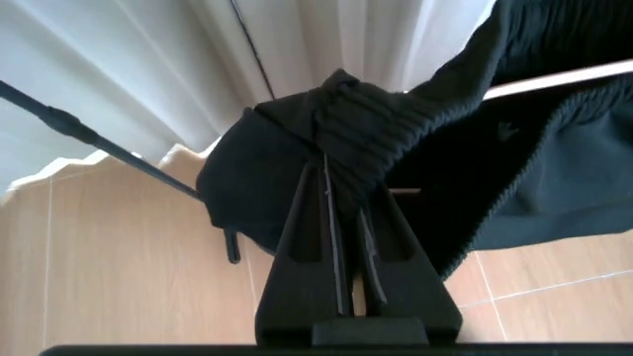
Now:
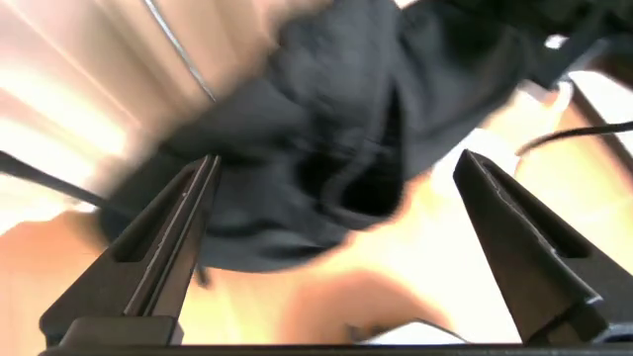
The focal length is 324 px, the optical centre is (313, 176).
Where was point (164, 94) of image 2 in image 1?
[219, 63]
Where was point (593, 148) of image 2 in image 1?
out of view
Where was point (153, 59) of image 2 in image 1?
[214, 27]
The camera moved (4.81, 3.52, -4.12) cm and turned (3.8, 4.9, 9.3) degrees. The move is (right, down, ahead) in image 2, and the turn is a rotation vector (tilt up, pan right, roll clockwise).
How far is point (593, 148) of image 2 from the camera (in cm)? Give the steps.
Same point in image 1: out of view, so can't triangulate
Depth by eye ≈ 135.4 cm
